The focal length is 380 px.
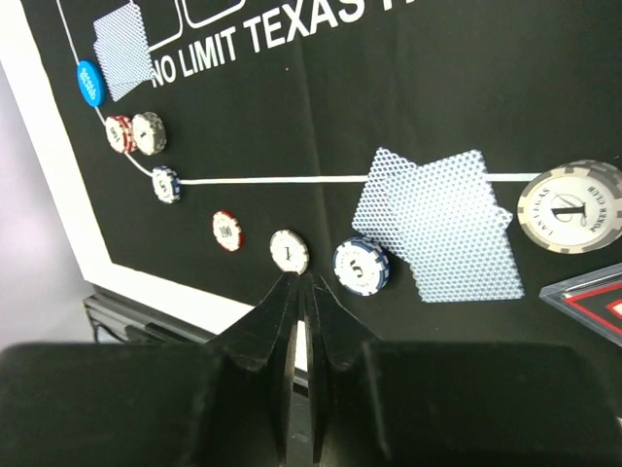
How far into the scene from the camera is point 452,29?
18.9cm

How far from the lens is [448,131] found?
0.679 feet

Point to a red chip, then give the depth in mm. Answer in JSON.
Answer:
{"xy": [226, 231], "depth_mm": 366}

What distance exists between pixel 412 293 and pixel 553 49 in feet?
0.516

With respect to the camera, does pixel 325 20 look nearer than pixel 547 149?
No

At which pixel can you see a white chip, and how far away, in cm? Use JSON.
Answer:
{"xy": [289, 251], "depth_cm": 31.4}

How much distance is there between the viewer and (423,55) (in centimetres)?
20.2

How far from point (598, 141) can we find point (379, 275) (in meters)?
0.136

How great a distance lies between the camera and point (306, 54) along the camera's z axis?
0.810 ft

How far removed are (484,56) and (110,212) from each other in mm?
513

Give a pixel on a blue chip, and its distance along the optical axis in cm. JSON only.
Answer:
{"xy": [362, 266], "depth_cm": 25.7}

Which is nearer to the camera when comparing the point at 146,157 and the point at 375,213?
the point at 375,213

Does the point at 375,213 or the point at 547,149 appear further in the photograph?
the point at 375,213

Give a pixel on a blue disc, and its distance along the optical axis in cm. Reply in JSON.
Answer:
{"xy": [87, 82], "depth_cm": 43.8}

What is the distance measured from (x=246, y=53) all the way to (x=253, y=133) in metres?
0.058

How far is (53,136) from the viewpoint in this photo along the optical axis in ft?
1.894

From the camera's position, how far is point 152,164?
42.0 centimetres

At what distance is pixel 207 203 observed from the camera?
37.6cm

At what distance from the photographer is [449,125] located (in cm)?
20.6

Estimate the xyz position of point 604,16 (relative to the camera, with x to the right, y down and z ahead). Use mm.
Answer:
(119, -87, 153)

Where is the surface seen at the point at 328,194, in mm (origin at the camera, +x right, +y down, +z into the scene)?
(14, -27, 275)
